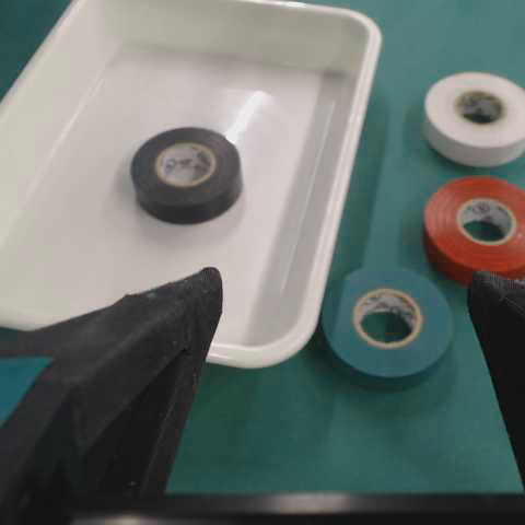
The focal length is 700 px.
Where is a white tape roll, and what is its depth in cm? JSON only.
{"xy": [479, 115], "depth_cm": 49.2}
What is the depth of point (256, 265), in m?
0.410
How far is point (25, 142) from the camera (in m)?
0.439
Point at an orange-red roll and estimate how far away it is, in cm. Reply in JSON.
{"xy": [487, 199], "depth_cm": 42.5}
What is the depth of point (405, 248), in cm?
42.2
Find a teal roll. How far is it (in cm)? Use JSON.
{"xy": [399, 292], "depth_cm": 38.0}
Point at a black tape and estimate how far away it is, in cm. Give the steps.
Position in the image: (186, 172)
Edge pixels: (134, 186), (239, 165)
Span in pixels = sqrt((239 - 134)^2 + (186 - 165)^2) = 107 px
Physical span: about 6.4 cm
Depth = focal length * physical span / span in pixels = 700 * 6.4 / 107 = 41.9 cm
